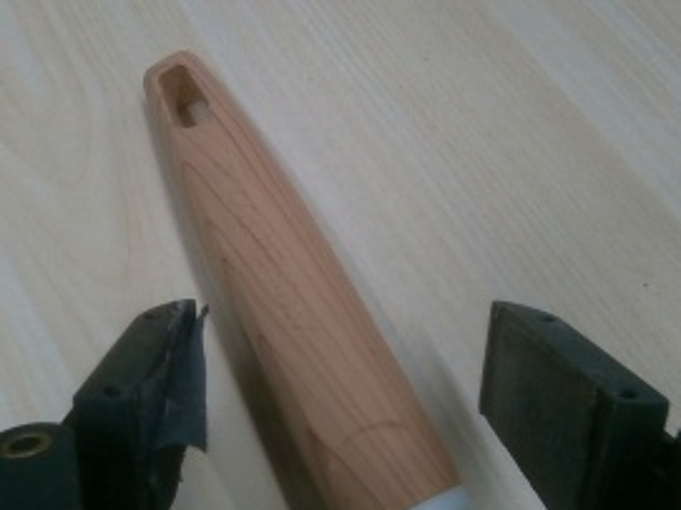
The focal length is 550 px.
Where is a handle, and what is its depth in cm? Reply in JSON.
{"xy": [370, 448], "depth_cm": 9.0}
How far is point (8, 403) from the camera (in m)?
0.114
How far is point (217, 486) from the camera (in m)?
0.109
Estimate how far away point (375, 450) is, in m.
0.090
